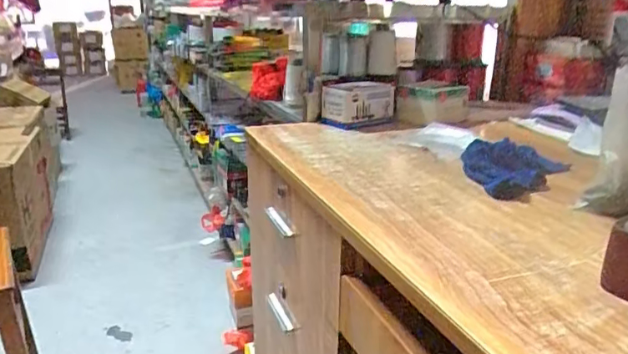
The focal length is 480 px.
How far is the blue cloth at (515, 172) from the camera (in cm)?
66.1
